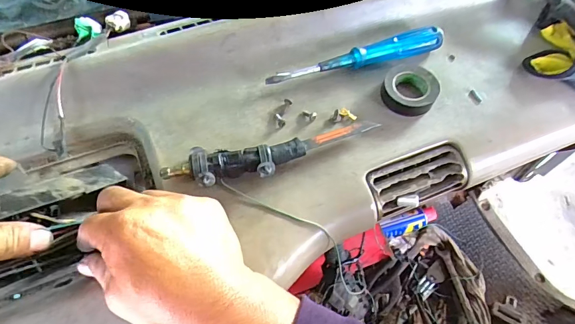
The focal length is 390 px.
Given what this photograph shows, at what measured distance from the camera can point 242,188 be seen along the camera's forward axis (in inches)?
13.52

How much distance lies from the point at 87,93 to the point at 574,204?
1.491 m

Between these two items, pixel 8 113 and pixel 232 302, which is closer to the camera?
pixel 232 302

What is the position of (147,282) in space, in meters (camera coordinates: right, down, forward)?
(-0.088, 0.076, 0.245)

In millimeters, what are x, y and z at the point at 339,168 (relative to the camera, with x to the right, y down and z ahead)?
(48, 6, 356)

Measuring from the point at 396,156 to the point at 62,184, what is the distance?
29.2cm

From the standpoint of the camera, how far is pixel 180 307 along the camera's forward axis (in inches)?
9.67

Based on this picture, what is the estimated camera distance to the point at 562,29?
1.390ft

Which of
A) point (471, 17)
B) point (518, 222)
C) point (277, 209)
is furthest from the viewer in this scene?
point (518, 222)

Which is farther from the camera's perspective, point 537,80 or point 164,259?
point 537,80

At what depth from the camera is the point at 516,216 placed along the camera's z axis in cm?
144.7

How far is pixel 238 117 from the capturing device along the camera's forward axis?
384mm

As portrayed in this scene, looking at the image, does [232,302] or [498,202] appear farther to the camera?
[498,202]

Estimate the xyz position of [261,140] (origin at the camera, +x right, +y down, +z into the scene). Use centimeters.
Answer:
(-2.5, -2.1, 37.1)

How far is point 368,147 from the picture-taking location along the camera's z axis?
14.52 inches

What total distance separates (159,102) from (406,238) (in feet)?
2.207

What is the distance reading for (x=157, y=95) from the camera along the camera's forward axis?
389 mm

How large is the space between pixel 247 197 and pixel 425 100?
0.193 meters

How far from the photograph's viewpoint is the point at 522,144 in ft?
1.270

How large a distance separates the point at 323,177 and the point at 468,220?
70.4 cm

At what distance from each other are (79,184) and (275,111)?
18.7 cm

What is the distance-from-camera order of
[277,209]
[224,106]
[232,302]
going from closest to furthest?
[232,302], [277,209], [224,106]

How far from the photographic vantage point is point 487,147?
37.8cm
